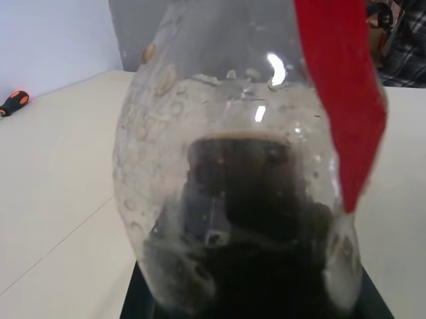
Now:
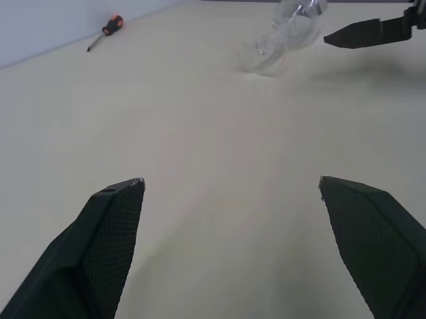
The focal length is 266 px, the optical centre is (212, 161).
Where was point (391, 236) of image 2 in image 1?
on the gripper
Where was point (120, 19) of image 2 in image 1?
[24, 95]
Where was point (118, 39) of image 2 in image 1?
[18, 122]
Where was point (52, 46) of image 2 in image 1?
out of view
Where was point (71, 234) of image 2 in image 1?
on the gripper
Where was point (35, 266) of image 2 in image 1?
on the gripper
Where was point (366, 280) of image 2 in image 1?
on the gripper
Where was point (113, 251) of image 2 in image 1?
on the gripper
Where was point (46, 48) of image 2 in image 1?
out of view
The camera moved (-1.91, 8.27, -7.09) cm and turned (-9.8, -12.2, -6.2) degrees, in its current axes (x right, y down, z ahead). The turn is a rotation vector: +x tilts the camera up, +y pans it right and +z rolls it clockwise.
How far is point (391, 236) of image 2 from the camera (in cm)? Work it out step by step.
Same point in image 1: it moves with the camera, so can't triangulate
Depth by eye ≈ 6.3 cm
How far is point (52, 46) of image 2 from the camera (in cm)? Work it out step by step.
Same point in image 1: out of view, so can't triangulate
Depth by eye ≈ 55.5 cm
